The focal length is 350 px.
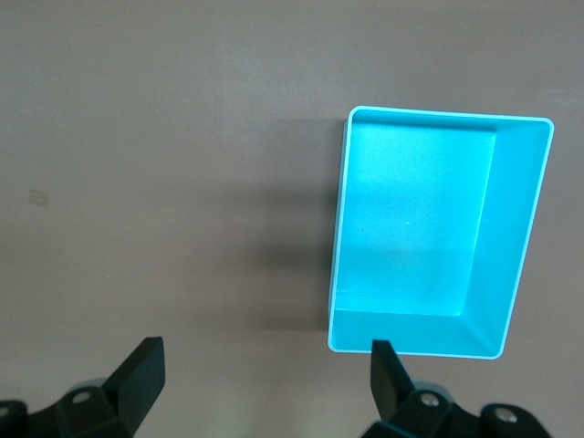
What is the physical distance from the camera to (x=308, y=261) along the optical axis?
21.85 inches

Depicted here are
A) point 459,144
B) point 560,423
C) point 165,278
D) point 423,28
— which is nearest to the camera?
point 423,28

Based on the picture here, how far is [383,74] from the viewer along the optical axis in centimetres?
49.3

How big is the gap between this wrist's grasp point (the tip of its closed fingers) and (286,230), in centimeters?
38.3

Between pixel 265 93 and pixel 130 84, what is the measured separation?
191 mm

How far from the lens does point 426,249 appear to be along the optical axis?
552 mm

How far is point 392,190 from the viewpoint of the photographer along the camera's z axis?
1.740 feet

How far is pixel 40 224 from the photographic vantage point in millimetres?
540

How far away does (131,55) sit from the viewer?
0.486m

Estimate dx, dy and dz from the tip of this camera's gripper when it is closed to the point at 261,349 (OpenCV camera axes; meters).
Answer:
(-0.044, 0.156, 0.426)

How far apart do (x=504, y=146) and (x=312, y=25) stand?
0.318 meters

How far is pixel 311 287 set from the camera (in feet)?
1.854

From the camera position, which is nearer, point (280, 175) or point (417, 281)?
point (280, 175)

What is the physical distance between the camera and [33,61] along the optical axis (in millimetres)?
487

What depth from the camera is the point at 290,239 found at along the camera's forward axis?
547 millimetres

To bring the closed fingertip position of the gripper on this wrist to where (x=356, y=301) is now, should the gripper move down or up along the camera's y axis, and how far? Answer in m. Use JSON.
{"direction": "down", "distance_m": 0.072}

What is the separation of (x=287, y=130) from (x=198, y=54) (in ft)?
0.527

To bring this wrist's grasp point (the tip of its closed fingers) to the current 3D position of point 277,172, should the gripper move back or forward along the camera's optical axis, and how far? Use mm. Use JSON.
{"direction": "forward", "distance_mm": 360}

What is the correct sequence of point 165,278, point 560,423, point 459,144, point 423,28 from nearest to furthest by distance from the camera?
point 423,28 → point 459,144 → point 165,278 → point 560,423

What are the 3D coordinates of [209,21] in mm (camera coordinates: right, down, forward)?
(-115, -271, 477)

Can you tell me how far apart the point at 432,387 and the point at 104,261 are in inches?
23.06

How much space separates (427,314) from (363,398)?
188mm

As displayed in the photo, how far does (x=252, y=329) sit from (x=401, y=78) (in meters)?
0.448

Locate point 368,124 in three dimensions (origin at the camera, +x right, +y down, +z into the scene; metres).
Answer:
(0.106, -0.138, 0.508)

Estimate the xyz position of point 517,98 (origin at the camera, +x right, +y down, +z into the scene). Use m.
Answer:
(0.320, -0.175, 0.501)

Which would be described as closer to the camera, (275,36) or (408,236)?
(275,36)

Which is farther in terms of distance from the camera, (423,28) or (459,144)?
(459,144)
